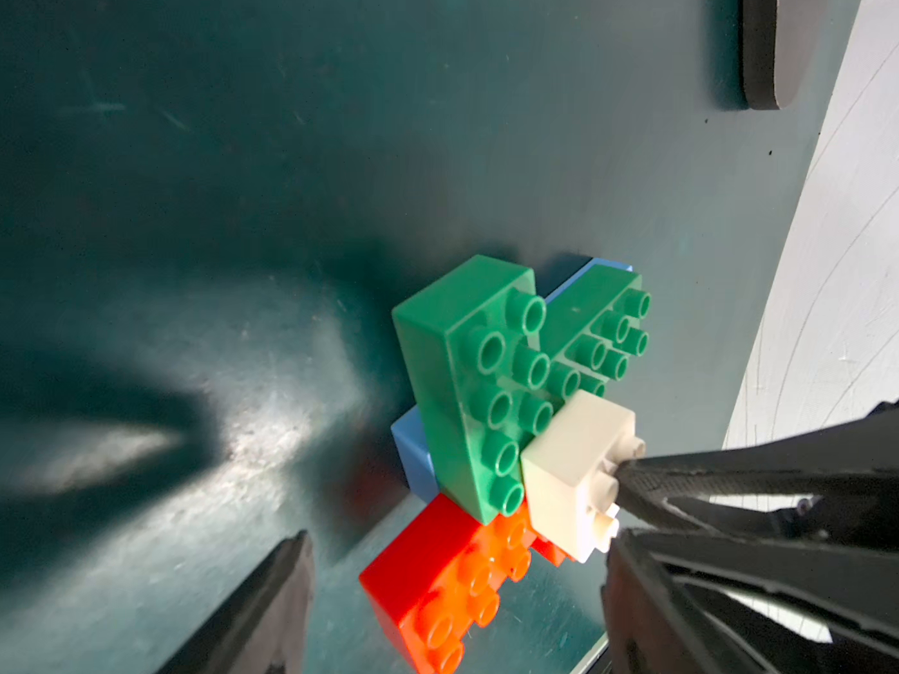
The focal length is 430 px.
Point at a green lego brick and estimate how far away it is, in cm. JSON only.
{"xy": [469, 323], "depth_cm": 9.6}
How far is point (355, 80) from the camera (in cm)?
10.0
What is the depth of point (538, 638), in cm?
28.0
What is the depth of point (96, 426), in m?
0.082
